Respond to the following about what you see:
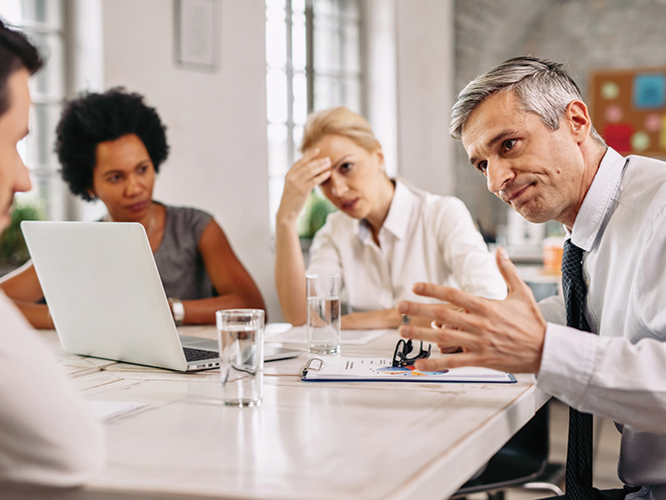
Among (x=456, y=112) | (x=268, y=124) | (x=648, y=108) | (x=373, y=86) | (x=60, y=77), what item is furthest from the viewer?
(x=648, y=108)

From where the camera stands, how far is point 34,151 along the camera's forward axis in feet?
11.3

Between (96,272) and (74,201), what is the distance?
7.54ft

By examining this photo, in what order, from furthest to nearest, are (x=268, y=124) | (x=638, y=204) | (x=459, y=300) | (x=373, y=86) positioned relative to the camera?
1. (x=373, y=86)
2. (x=268, y=124)
3. (x=638, y=204)
4. (x=459, y=300)

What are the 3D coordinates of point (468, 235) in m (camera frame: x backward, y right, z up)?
(-2.30, 0.41, 0.05)

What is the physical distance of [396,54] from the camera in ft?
17.4

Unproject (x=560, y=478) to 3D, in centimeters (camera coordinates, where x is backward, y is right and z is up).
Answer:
(-303, 90, -91)

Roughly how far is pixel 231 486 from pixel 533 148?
0.87m

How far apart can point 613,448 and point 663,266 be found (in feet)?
8.41

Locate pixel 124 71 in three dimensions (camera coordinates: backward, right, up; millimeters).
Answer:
(-3367, -938, 801)

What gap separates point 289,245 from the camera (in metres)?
2.41

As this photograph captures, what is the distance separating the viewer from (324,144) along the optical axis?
7.82 ft

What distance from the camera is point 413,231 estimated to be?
2.43 metres

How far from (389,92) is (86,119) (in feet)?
10.8

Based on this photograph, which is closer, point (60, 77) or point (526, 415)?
point (526, 415)

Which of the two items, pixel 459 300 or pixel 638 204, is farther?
pixel 638 204

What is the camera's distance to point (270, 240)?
421 cm

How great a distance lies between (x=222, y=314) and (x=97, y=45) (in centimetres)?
263

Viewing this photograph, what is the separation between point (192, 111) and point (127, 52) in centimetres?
45

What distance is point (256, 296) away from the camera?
2338 mm

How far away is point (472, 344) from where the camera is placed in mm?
1000

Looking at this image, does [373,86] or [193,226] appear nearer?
[193,226]

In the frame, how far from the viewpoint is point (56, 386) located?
711 millimetres
